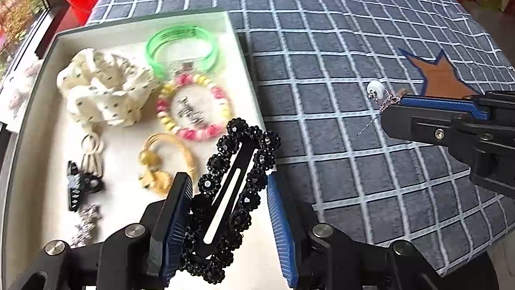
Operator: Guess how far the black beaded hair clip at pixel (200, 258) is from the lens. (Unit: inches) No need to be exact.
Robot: 4
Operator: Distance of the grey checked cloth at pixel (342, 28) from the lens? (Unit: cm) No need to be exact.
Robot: 33
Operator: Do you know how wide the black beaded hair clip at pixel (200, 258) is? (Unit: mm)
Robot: 26
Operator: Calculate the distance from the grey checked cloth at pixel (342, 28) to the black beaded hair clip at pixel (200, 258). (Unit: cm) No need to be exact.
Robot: 33
